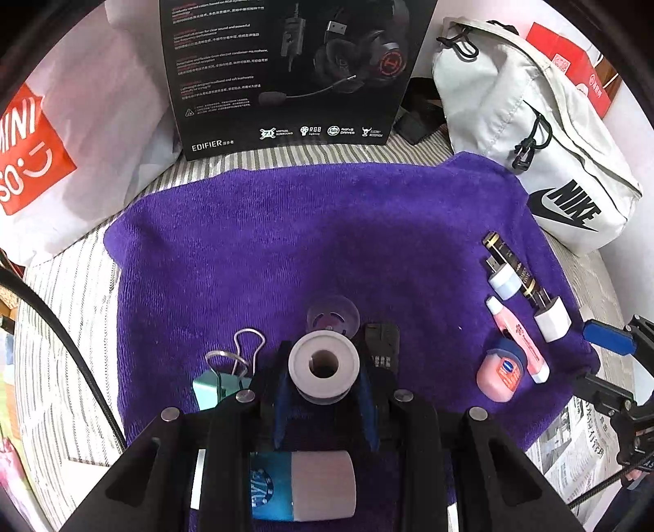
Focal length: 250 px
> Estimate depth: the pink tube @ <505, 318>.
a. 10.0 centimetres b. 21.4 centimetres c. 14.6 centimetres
c
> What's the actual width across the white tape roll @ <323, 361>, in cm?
2.8 centimetres
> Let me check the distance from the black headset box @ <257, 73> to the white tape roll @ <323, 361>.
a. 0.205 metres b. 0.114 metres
a
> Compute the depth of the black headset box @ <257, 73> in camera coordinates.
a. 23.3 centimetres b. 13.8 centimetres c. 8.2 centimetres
b
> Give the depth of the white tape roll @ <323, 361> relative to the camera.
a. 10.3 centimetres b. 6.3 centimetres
a
